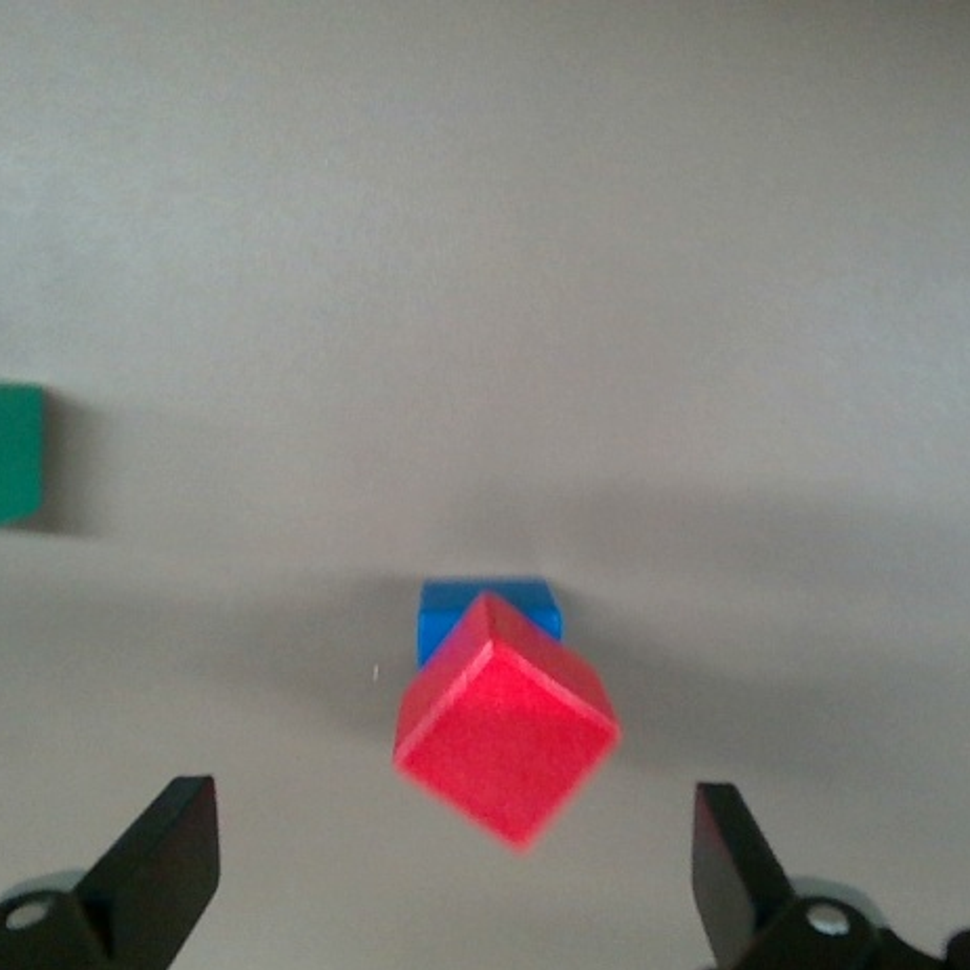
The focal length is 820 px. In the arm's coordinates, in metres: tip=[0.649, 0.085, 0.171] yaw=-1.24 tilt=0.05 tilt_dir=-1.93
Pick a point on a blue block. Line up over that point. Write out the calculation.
Blue block: pixel (444, 599)
Spot straight below the gripper: (467, 679)
Error right in the picture ≈ -0.008 m
Error up in the picture ≈ 0.006 m
Picture right, in the arm's axes = (cos(yaw), sin(yaw)) = (cos(-1.24), sin(-1.24)) = (0.325, -0.946)
Picture up, in the arm's axes = (-sin(yaw), cos(yaw)) = (0.946, 0.325)
Move = error right × picture right + error up × picture up = -0.008 × (0.325, -0.946) + 0.006 × (0.946, 0.325) = (0.003, 0.010) m
Goal = tip + move = (0.649, 0.085) + (0.003, 0.010) = (0.652, 0.095) m
Distance to move = √(0.003² + 0.010²) = 0.010 m
Lined up before the move (within 0.02 m)? 0.010 < 0.02, so yes
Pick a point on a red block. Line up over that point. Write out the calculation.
Red block: pixel (504, 725)
Spot straight below the gripper: (467, 679)
Error right in the picture ≈ 0.011 m
Error up in the picture ≈ -0.014 m
Picture right, in the arm's axes = (cos(yaw), sin(yaw)) = (cos(-1.24), sin(-1.24)) = (0.325, -0.946)
Picture up, in the arm's axes = (-sin(yaw), cos(yaw)) = (0.946, 0.325)
Move = error right × picture right + error up × picture up = 0.011 × (0.325, -0.946) + (-0.014) × (0.946, 0.325) = (-0.010, -0.015) m
Goal = tip + move = (0.649, 0.085) + (-0.010, -0.015) = (0.639, 0.070) m
Distance to move = √((-0.010)² + (-0.015)²) = 0.018 m
Lined up before the move (within 0.02 m)? 0.018 < 0.02, so yes
